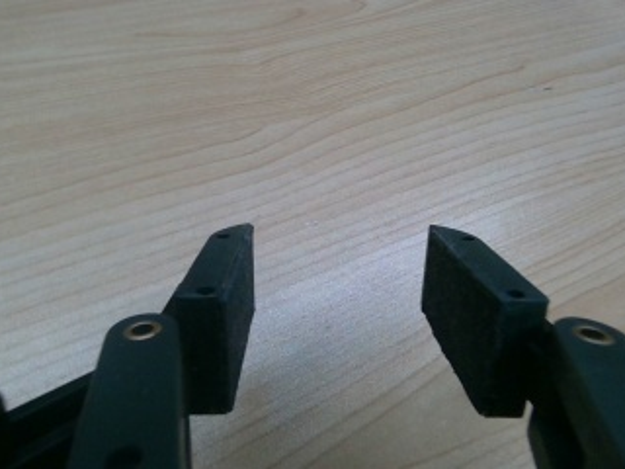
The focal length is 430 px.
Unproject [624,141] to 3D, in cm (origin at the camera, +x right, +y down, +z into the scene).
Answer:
(14.9, -4.5, 20.7)

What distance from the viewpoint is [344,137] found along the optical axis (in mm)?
189

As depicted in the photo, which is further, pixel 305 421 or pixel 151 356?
pixel 305 421

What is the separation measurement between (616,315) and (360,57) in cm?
16.7

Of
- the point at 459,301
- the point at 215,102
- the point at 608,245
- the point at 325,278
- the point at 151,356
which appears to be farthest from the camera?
the point at 215,102

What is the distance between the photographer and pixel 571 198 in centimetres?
18.0

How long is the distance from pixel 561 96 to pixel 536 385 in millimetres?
204

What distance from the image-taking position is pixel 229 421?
11.5cm

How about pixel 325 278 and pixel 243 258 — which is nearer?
pixel 243 258

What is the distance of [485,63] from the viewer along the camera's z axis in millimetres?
238

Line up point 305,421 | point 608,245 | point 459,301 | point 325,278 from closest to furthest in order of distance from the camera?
point 459,301 < point 305,421 < point 325,278 < point 608,245

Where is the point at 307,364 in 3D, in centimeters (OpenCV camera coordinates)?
(-0.2, 3.9, 12.7)

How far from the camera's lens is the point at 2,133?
170 mm

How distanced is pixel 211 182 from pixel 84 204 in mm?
47

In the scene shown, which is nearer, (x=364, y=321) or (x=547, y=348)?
(x=547, y=348)

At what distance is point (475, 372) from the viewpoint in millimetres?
78

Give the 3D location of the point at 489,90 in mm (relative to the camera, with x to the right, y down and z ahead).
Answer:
(91, -74, 222)

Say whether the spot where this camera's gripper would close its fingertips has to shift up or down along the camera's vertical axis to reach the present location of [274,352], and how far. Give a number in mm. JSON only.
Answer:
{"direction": "down", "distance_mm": 28}

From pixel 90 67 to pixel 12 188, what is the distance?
0.08 meters

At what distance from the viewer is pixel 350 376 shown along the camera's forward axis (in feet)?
0.41

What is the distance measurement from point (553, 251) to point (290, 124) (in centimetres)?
11.9

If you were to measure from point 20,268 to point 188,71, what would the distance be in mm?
122

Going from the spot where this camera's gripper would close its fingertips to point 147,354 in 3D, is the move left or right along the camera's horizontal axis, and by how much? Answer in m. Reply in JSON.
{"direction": "left", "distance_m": 0.030}

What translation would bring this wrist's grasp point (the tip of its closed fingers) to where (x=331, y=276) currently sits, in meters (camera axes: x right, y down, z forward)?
(0.000, 0.007, 0.032)

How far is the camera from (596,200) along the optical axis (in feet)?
0.59

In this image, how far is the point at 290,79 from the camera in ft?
0.69

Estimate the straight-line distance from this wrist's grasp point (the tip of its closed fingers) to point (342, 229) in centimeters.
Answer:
4.6
